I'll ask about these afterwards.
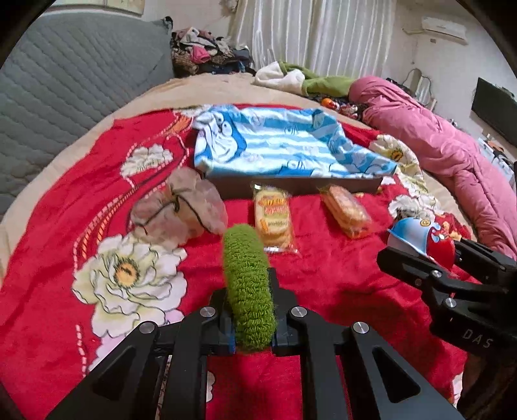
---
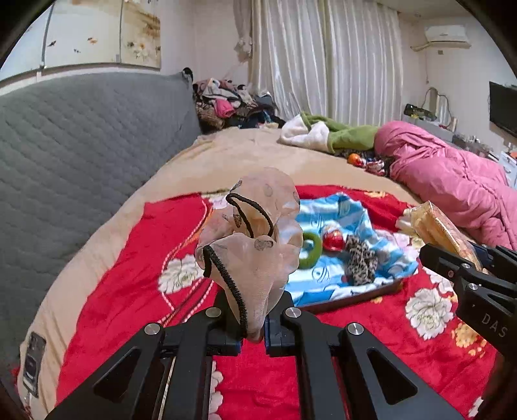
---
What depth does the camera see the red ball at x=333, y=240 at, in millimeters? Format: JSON {"estimate_mm": 364}
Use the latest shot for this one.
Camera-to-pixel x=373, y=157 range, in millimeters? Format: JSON {"estimate_mm": 799}
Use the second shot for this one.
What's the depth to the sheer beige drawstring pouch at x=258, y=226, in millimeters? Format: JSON {"estimate_mm": 93}
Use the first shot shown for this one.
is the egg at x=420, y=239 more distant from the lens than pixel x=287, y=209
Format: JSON {"estimate": false}
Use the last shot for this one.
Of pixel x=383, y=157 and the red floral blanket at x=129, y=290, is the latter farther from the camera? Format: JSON {"estimate": false}
